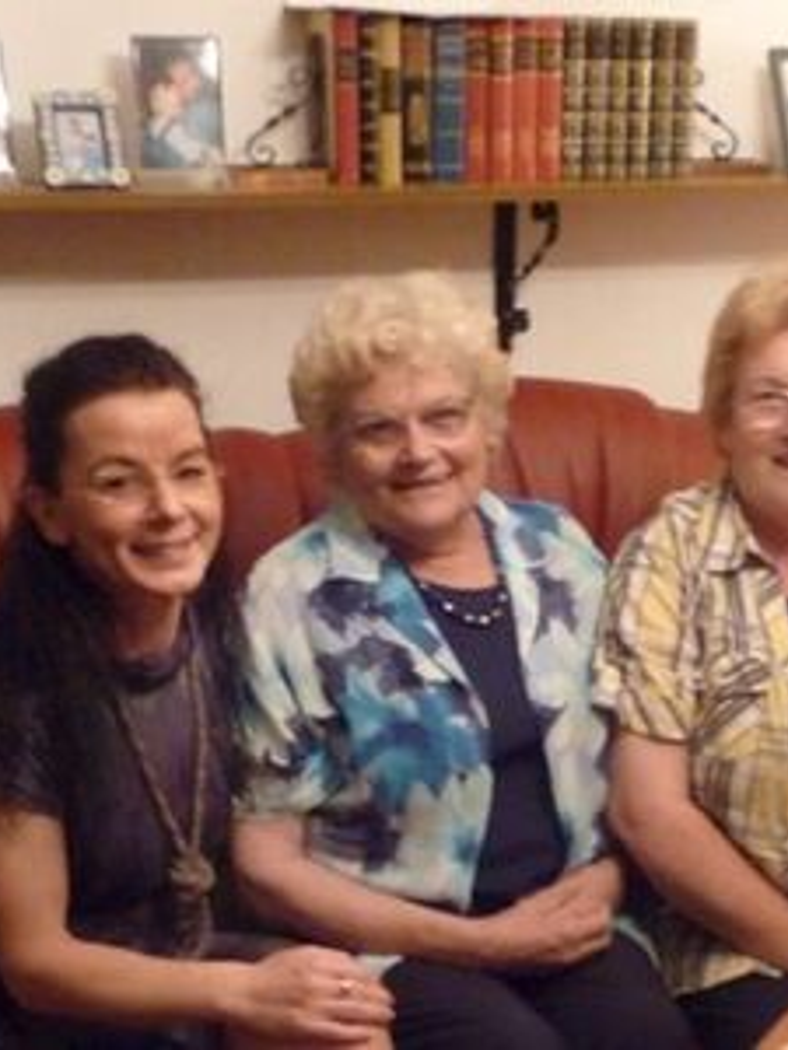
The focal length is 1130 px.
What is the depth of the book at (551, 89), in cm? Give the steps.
Endpoints: (550, 17), (549, 183)
Actual span ≈ 22.5 cm
Span in pixels = √((550 − 549)² + (183 − 17)²) = 166 px
Depth = focal length × actual span ÷ span in pixels = 1130 × 22.5 ÷ 166 = 153.2 cm
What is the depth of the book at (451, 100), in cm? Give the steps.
Endpoints: (450, 19), (448, 182)
Actual span ≈ 21.7 cm
Span in pixels = √((450 − 448)² + (182 − 19)²) = 163 px
Depth = focal length × actual span ÷ span in pixels = 1130 × 21.7 ÷ 163 = 150.4 cm
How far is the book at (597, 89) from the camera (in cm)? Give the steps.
Endpoints: (599, 18), (596, 179)
Actual span ≈ 22.1 cm
Span in pixels = √((599 − 596)² + (179 − 18)²) = 161 px
Depth = focal length × actual span ÷ span in pixels = 1130 × 22.1 ÷ 161 = 155.1 cm
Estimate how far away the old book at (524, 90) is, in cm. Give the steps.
Endpoints: (526, 18), (524, 182)
Actual span ≈ 22.1 cm
Span in pixels = √((526 − 524)² + (182 − 18)²) = 164 px
Depth = focal length × actual span ÷ span in pixels = 1130 × 22.1 ÷ 164 = 152.3 cm
